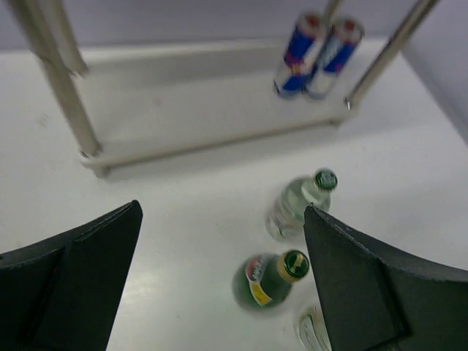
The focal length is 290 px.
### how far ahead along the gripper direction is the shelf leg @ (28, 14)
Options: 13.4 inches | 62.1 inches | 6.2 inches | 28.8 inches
6.2 inches

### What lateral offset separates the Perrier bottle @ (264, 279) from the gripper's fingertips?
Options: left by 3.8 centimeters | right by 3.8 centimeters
right by 3.8 centimeters

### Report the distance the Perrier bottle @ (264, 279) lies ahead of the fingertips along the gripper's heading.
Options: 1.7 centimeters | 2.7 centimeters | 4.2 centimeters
2.7 centimeters

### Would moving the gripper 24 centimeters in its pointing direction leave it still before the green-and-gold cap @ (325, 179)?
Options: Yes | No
No

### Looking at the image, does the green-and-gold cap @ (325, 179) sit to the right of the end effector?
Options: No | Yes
Yes

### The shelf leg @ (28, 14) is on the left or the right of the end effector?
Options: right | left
left

